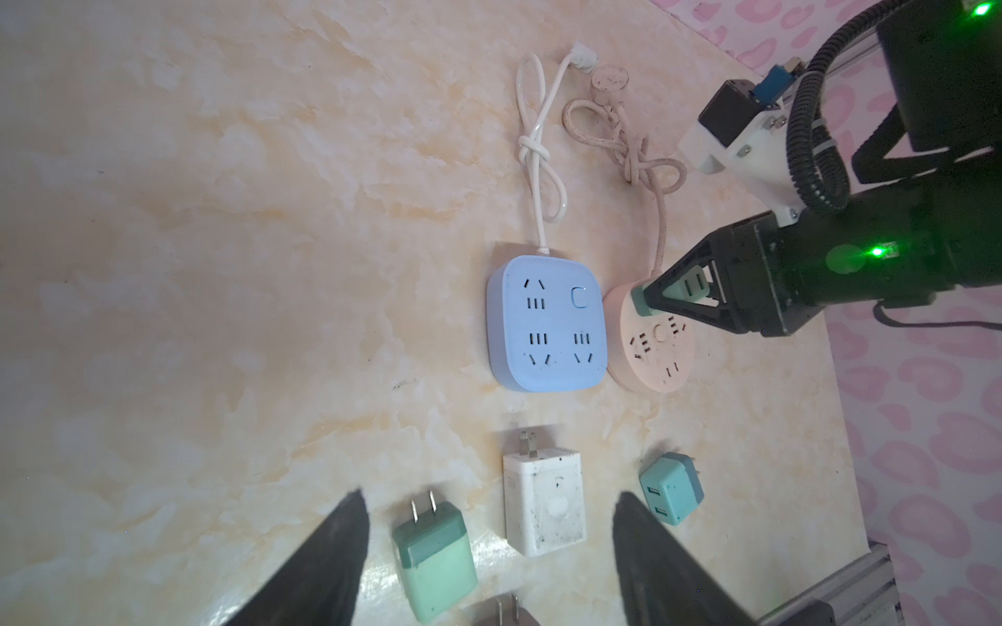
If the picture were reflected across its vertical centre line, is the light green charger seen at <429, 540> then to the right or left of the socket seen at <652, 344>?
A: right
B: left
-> A
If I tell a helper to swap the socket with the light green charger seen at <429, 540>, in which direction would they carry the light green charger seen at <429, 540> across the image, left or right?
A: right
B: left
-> A
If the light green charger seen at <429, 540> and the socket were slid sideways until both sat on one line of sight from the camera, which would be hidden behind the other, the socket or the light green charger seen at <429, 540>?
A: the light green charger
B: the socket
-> B
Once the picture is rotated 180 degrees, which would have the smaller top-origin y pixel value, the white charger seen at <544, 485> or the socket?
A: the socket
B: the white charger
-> B
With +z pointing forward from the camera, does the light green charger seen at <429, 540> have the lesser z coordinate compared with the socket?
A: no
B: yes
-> B
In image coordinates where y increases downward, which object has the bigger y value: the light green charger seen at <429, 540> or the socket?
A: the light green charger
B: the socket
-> A
